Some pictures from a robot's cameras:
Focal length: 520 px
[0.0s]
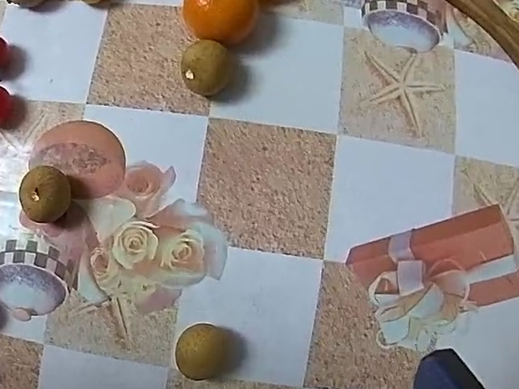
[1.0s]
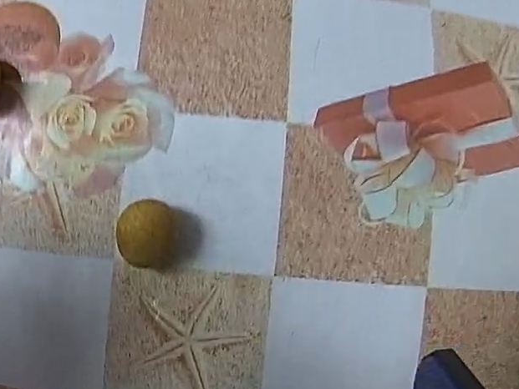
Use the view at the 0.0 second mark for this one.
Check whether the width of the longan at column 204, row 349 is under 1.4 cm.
nope
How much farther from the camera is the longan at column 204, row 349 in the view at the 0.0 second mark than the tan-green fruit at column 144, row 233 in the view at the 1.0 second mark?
3.2 cm
